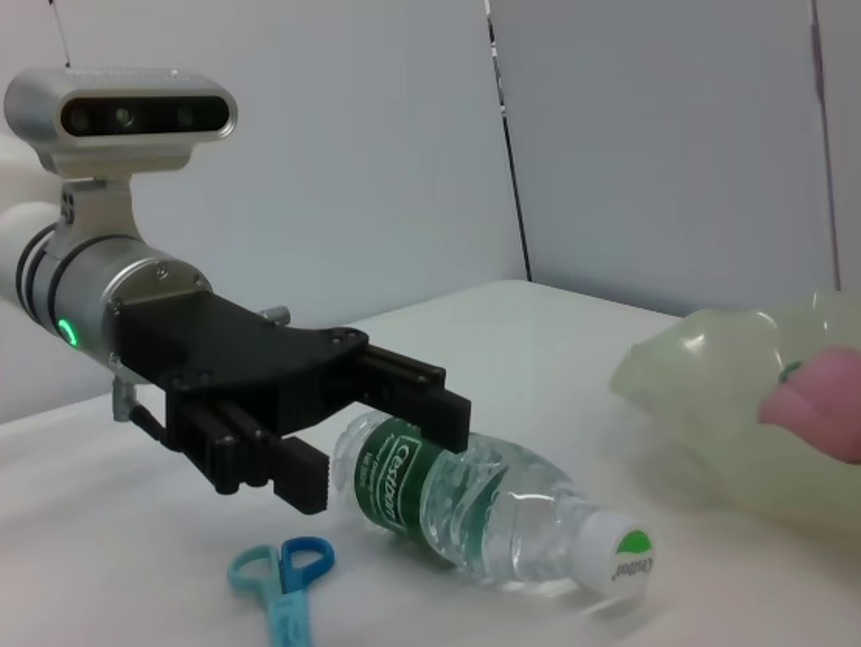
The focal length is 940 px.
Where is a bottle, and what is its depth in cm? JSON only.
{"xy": [487, 500], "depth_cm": 41.1}
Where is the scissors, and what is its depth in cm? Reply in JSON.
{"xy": [285, 577], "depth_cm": 45.8}
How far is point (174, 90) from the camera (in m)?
0.37
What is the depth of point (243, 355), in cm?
33.7
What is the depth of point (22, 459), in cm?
71.9
